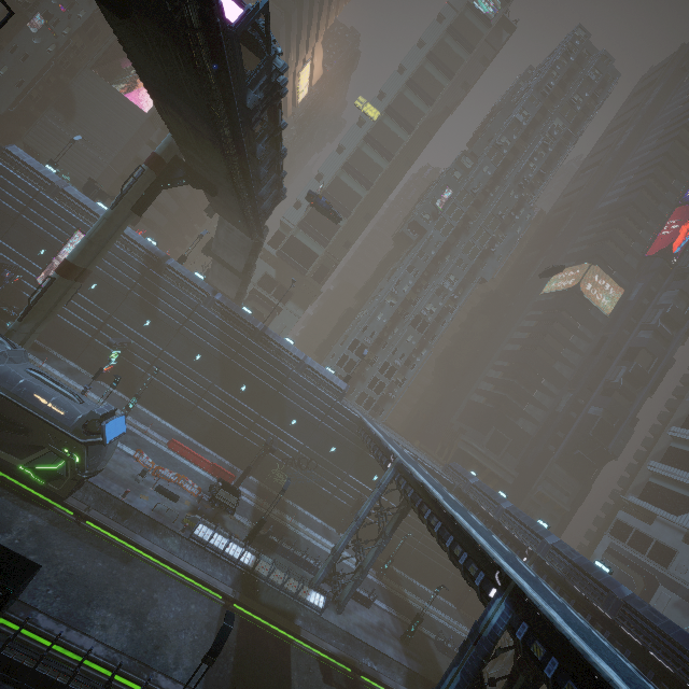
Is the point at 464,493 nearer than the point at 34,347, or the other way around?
the point at 34,347

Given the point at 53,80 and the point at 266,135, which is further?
the point at 53,80

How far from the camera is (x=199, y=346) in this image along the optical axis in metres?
36.2

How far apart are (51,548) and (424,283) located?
5242 cm

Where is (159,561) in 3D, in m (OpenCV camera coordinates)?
(-11.01, 12.94, 20.55)

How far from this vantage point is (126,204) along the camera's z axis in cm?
2270

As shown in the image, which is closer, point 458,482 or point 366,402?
point 458,482

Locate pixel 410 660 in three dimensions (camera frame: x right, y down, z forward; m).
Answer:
(5.05, 24.09, 26.27)

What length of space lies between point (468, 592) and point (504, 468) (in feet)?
72.1

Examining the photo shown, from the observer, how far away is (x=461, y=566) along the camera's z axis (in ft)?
51.4

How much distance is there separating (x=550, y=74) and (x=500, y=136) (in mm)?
14932

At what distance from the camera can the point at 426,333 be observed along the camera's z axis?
57.1 metres

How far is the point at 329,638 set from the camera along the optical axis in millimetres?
23766

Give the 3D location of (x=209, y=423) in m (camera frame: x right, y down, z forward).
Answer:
(-14.39, 8.43, 36.69)

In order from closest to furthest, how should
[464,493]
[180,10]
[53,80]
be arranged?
[180,10] < [464,493] < [53,80]

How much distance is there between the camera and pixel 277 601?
23.3 m

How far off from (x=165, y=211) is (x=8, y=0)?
28.2 meters

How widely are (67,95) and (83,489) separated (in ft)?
163

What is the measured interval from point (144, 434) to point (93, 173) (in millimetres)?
35609

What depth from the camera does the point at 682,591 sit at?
39.1 meters

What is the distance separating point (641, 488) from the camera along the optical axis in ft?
170

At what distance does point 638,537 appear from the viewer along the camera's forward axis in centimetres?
4566

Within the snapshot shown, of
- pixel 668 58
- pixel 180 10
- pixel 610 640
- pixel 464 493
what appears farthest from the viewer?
pixel 668 58
